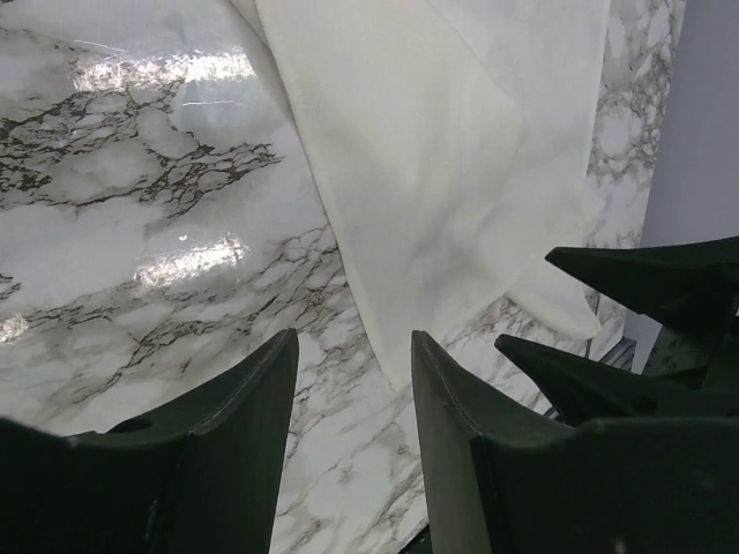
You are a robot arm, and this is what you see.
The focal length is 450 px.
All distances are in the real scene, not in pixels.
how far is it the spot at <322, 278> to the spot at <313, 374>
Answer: 6.3 cm
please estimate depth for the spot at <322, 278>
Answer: 26.8 cm
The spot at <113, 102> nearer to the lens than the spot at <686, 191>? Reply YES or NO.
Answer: YES
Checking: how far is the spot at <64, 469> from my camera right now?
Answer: 4.1 cm
